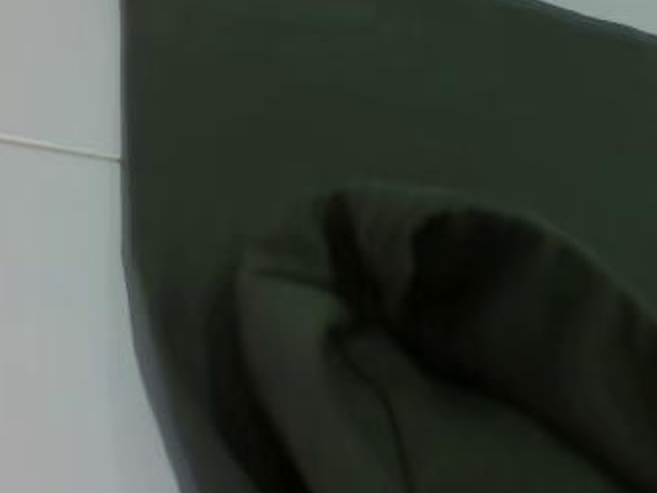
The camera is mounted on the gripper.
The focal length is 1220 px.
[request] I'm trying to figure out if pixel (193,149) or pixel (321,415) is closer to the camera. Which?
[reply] Pixel (321,415).
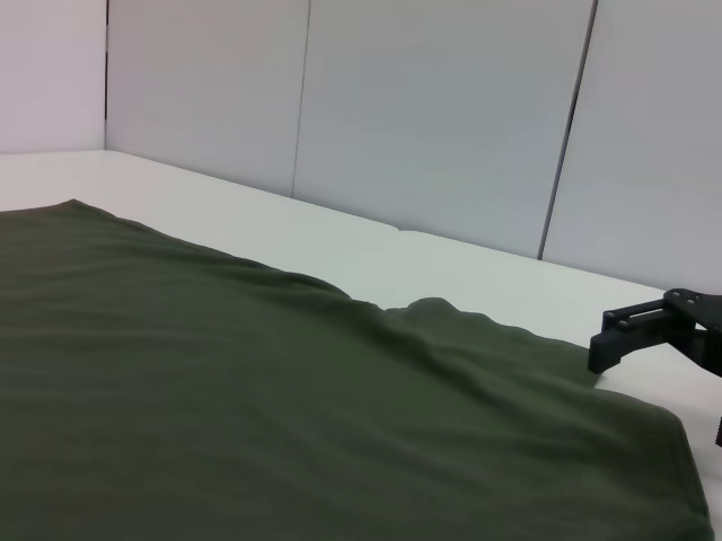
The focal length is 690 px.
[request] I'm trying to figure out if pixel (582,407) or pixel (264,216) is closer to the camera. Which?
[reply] Pixel (582,407).
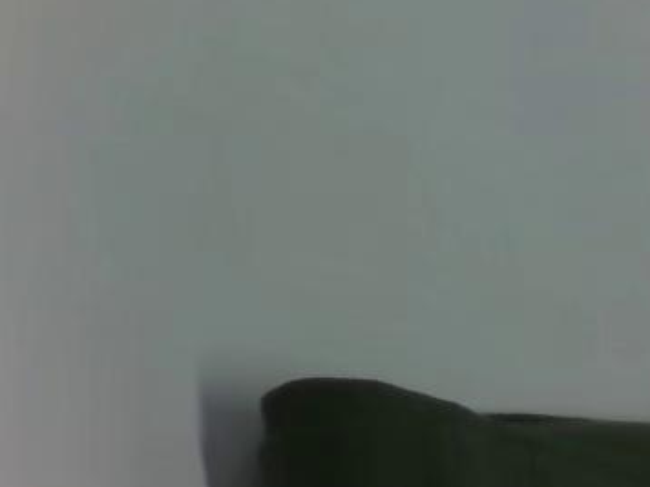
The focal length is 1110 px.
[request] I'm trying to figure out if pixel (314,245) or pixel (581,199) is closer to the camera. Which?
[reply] Pixel (314,245).
